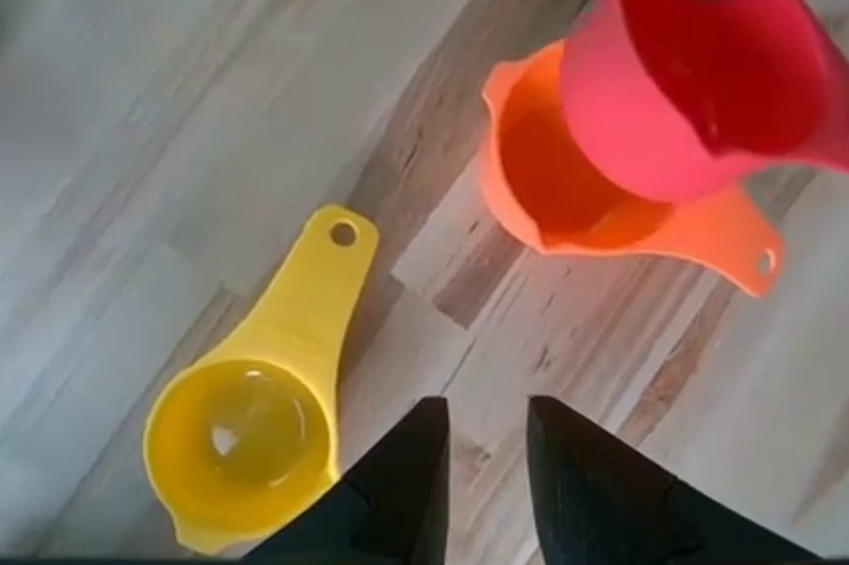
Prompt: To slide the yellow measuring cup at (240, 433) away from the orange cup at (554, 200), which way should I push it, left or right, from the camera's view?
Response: left

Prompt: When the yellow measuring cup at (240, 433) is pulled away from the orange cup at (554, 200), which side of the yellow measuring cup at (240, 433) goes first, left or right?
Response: left

